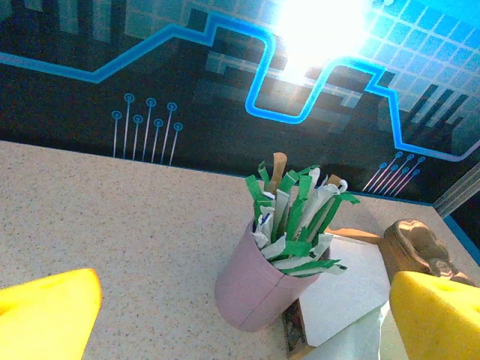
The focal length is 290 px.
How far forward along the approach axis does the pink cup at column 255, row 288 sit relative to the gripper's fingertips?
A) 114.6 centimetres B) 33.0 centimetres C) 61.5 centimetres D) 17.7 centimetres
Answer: D
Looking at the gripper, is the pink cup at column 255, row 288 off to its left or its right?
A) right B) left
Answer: A
